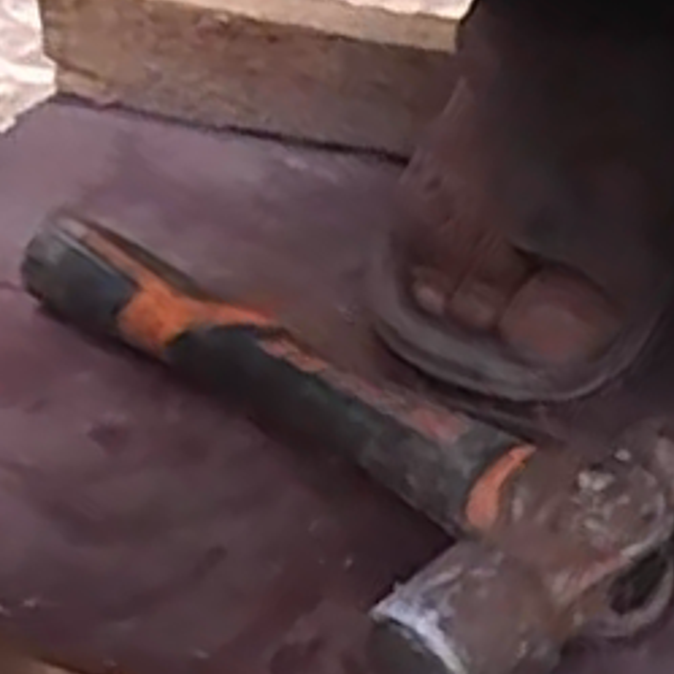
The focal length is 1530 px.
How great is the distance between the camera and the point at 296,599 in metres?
0.418

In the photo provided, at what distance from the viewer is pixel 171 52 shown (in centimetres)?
66.6

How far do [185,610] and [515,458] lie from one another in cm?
9.9

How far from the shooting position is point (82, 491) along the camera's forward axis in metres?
0.462

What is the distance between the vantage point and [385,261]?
1.797 ft

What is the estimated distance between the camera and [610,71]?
0.507 meters

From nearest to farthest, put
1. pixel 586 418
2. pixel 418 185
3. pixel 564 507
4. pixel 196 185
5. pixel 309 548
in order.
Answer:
pixel 564 507 → pixel 309 548 → pixel 586 418 → pixel 418 185 → pixel 196 185

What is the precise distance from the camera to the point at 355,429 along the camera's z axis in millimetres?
443

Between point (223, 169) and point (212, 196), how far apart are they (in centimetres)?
2.6

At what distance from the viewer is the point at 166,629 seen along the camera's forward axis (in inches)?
16.21

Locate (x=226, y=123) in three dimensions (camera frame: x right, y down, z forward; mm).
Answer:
(-47, -90, 666)

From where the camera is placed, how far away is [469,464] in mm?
415

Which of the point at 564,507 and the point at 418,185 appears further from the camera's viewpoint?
the point at 418,185

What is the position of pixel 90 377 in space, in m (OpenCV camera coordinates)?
(-0.078, 0.013, 0.495)

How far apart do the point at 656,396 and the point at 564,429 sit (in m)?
0.033

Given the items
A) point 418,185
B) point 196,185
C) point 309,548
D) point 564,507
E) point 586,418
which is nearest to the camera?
point 564,507

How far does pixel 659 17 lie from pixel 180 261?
18.9 cm

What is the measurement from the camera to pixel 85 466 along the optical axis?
0.472 m

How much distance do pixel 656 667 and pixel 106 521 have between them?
0.165 meters

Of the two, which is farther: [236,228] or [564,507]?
[236,228]

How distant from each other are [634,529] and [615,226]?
0.146m

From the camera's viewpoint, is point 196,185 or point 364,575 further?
point 196,185

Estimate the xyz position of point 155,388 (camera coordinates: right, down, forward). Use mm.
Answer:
(-58, 17, 497)
